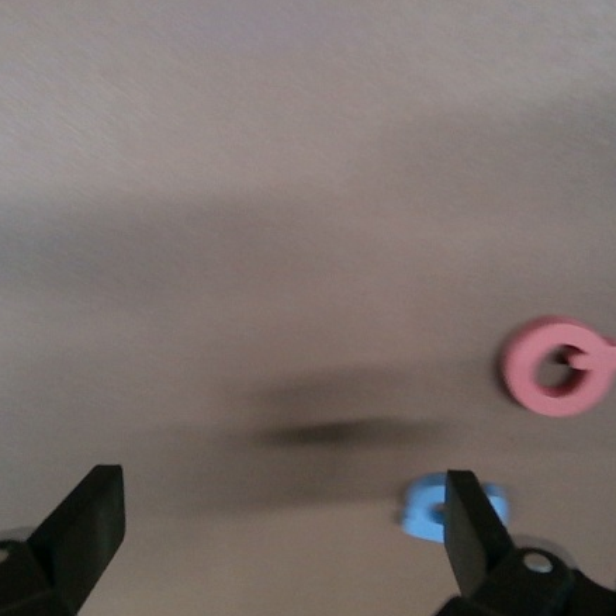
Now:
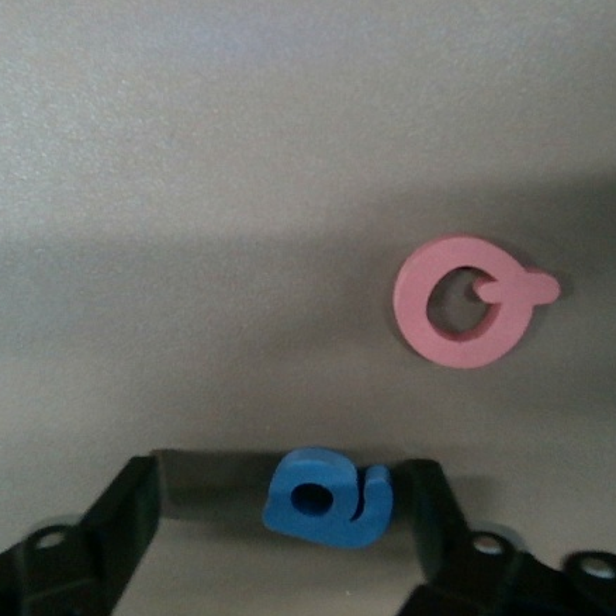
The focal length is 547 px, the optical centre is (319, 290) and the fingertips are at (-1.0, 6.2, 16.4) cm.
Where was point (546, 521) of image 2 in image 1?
[600, 520]
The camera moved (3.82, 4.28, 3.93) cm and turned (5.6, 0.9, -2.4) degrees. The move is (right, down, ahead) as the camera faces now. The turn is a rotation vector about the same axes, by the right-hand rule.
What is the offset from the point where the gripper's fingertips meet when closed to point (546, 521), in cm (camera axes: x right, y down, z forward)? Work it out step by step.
In image 1: (600, 520)
Lens distortion: small
Corrected for the turn = (600, 520) rotated by (-5.6, -0.9, 2.4) degrees = (591, 596)
Shift in y = 596 - 521 = 75 px
Pixels from centre = 596 - 290 = 306 px
Depth = (focal length * move down - pixels from centre * move ahead) / shift = (547 * 4.28 - 306 * 3.93) / 75 = (2341.16 - 1202.58) / 75 = 1138.58 / 75 = 15.2 cm
Right of the camera = (x - centre x) * depth / focal length = (546 - 319) * 15.2 / 547 = 6.3 cm
Down from the camera = (y - centre y) * depth / focal length = (521 - 290) * 15.2 / 547 = 6.4 cm
From the fingertips = (right, down, depth) - fingertips = (6.3, 6.4, 15.2) - (-1.0, 6.2, 16.4) = (7.3, 0.2, -1.2) cm
Between the fingers? no
